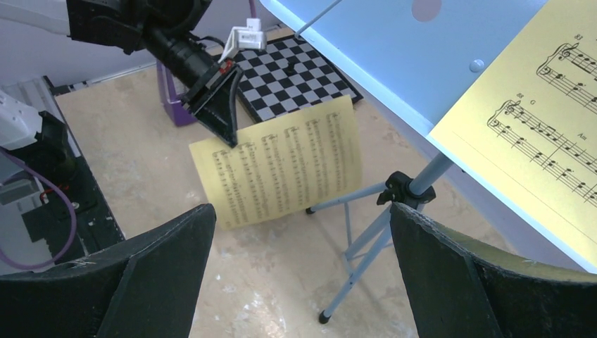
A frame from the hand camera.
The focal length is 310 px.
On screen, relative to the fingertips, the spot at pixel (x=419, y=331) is lower.
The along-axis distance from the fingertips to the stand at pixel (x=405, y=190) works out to 159 millimeters.
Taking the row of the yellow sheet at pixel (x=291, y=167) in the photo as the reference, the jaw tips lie below it.
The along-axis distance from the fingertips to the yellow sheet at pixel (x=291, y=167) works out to 297 millimeters.
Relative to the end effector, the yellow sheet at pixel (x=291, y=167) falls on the left.
